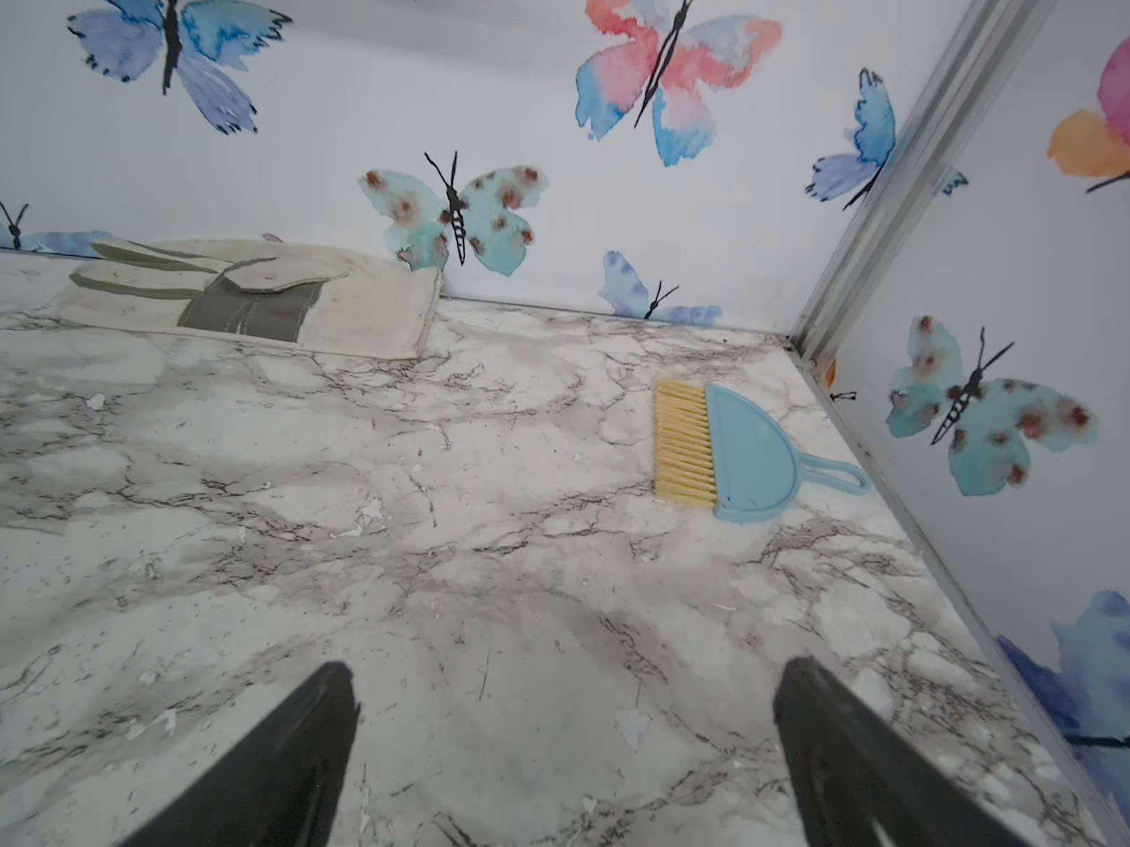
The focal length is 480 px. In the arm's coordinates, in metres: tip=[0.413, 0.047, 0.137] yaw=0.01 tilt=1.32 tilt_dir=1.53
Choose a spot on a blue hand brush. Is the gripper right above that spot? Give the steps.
Blue hand brush: pixel (732, 466)
Going straight down, the gripper lands at: (497, 835)
Offset right in the image: about 0.145 m
Offset up in the image: about 0.195 m
Image right, in the arm's axes = (cos(yaw), sin(yaw)) = (cos(0.01), sin(0.01)) = (1.000, 0.010)
Image up, in the arm's axes = (-sin(yaw), cos(yaw)) = (-0.010, 1.000)
Move = offset right * image right + offset up * image up = 0.145 * (1.000, 0.010) + 0.195 * (-0.010, 1.000) = (0.143, 0.196) m
Goal = tip + move = (0.413, 0.047) + (0.143, 0.196) = (0.556, 0.243) m
Length of the move = sqrt(0.143^2 + 0.196^2) = 0.243 m
Lined up (within 0.02 m)? 0.243 >= 0.02, so no
